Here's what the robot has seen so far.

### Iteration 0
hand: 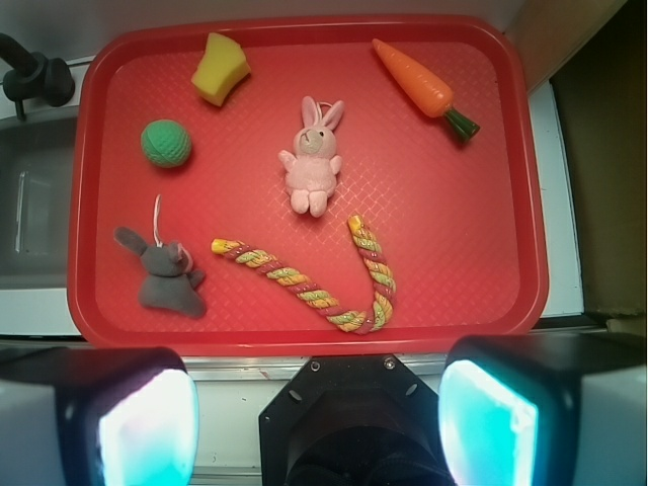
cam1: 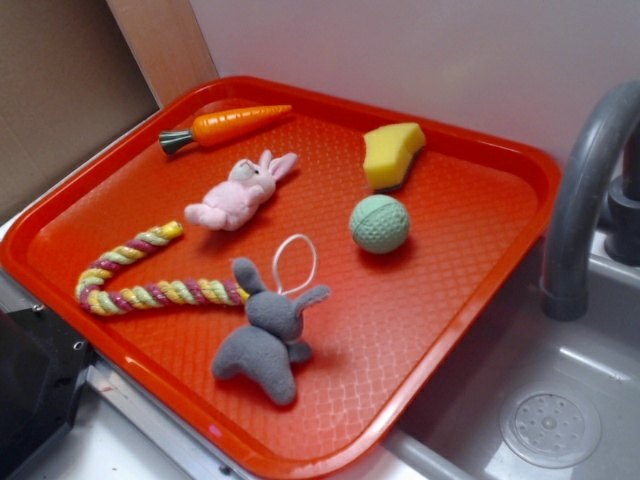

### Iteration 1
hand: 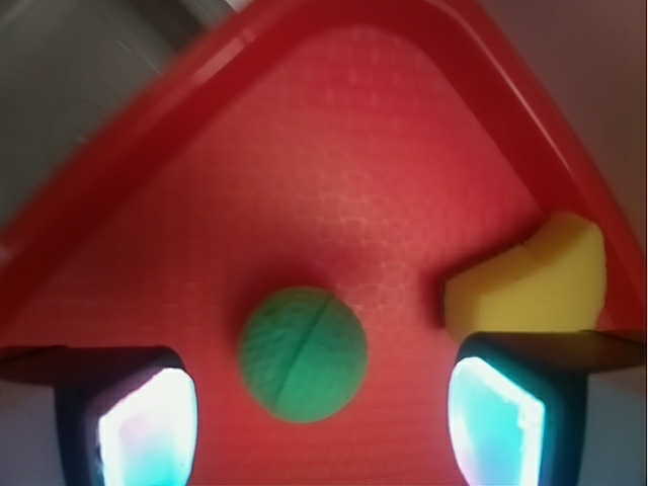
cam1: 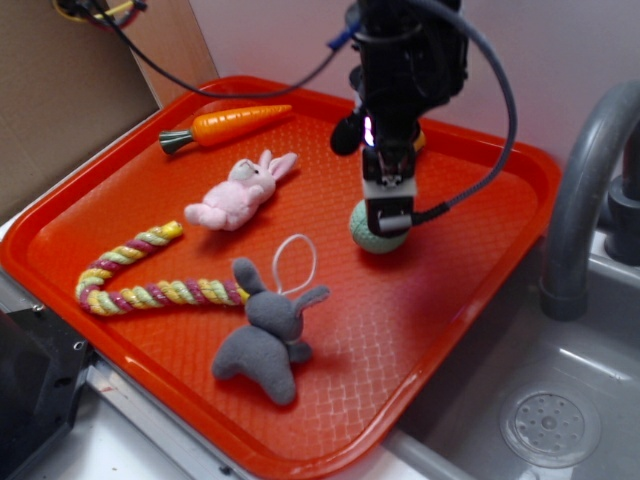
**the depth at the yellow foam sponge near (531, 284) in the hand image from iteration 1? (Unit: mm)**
Around 118 mm

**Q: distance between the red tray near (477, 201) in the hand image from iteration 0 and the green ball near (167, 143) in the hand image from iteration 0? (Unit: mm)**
Around 276 mm

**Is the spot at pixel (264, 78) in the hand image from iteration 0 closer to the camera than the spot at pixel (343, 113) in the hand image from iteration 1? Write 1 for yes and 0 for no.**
0

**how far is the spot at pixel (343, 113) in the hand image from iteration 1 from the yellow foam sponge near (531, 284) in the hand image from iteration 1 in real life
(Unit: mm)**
Around 94 mm

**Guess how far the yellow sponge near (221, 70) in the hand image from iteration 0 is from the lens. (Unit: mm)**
Around 293 mm

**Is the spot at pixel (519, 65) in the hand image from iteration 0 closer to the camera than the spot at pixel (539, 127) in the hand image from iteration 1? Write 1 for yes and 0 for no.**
0

